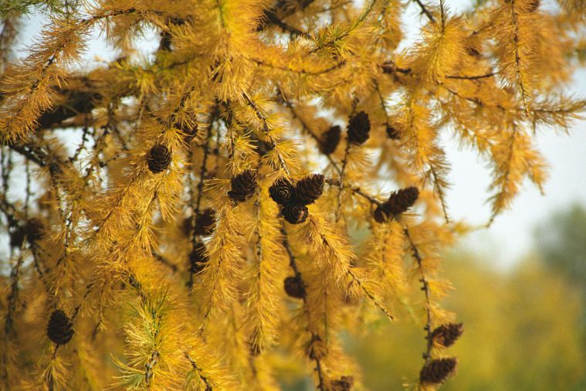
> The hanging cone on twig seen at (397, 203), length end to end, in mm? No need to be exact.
44 millimetres
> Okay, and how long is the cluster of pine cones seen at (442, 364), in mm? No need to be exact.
53 millimetres
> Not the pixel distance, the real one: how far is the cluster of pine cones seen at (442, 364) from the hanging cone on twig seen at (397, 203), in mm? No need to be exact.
136 millimetres
